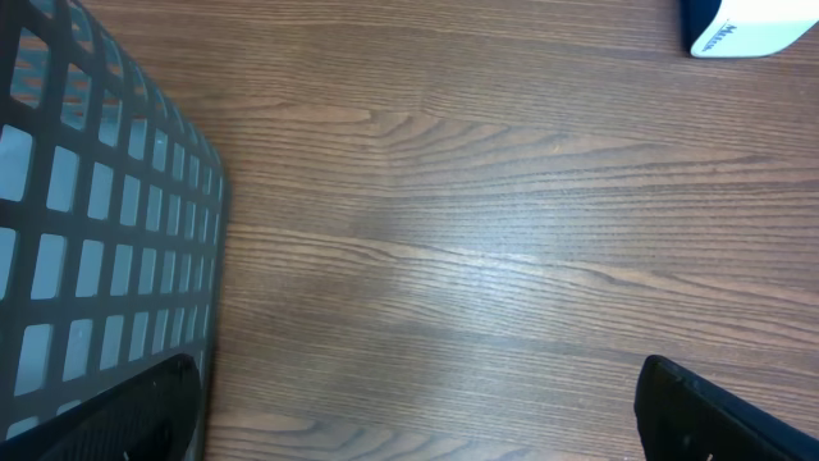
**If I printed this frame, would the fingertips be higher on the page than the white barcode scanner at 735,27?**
no

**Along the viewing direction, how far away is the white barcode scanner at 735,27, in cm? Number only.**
35

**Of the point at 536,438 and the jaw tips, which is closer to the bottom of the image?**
the point at 536,438

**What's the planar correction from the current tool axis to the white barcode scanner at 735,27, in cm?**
right 28, up 7

